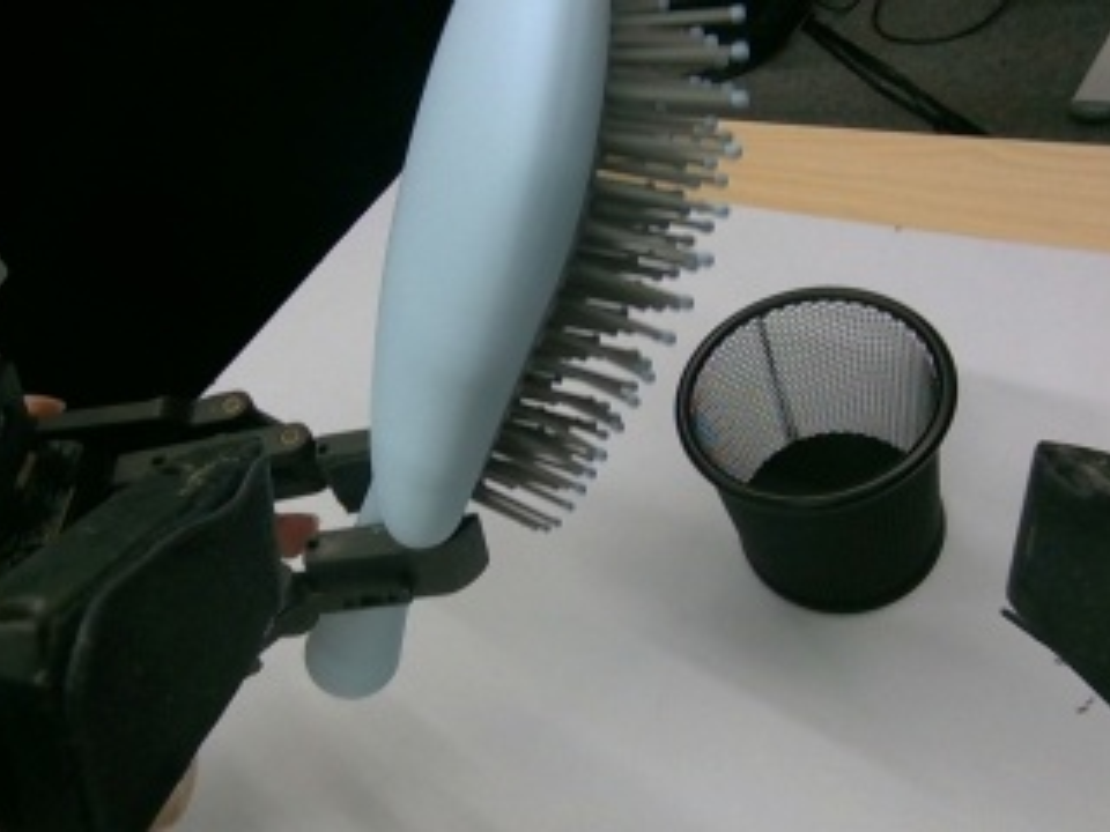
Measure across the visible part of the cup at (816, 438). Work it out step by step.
Real size ≈ 12.4 cm
Endpoints: (816, 289), (816, 608)
Apparent size = 608 − 289 = 319 px
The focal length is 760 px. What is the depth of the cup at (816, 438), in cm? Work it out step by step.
Depth = focal length × real size ÷ apparent size = 760 × 12.4 ÷ 319 = 29.5 cm
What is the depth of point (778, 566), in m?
0.285
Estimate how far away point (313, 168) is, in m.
1.273
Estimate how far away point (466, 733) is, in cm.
33.0
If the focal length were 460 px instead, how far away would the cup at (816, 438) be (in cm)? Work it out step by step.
Depth = focal length × real size ÷ apparent size = 460 × 12.4 ÷ 319 = 17.9 cm
